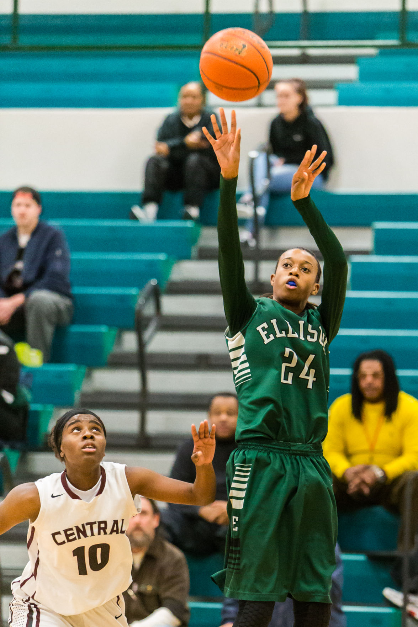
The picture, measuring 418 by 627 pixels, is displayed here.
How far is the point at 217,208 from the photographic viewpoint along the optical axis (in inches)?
619

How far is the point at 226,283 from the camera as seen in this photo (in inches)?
252

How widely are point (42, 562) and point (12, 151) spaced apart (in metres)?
10.8

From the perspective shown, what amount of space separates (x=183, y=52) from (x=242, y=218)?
359 centimetres

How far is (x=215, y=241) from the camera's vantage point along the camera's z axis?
1505 centimetres

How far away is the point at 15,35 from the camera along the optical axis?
1570 centimetres

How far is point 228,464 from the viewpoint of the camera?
21.0 ft

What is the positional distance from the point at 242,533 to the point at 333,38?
10956 mm

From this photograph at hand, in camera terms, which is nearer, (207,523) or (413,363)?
(207,523)

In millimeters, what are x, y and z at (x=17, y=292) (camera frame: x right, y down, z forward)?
(-1284, -143, 13008)

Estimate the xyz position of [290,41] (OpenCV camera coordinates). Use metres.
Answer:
(0.65, -2.19, 15.61)

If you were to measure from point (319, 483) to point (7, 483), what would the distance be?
4554 mm

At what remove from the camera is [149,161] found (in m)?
14.7

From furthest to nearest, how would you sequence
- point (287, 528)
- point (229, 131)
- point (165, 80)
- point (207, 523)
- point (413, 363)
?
1. point (165, 80)
2. point (413, 363)
3. point (207, 523)
4. point (229, 131)
5. point (287, 528)

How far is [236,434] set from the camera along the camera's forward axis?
6.29 metres

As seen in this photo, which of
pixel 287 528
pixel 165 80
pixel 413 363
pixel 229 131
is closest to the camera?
pixel 287 528

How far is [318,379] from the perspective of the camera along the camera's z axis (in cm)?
638

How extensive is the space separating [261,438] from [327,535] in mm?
374

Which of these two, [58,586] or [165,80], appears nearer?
[58,586]

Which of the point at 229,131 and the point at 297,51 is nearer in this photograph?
the point at 229,131

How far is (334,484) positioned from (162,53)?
360 inches

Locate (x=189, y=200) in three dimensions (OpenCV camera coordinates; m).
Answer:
(-0.15, -0.86, 14.70)

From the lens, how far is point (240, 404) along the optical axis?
6.38 meters
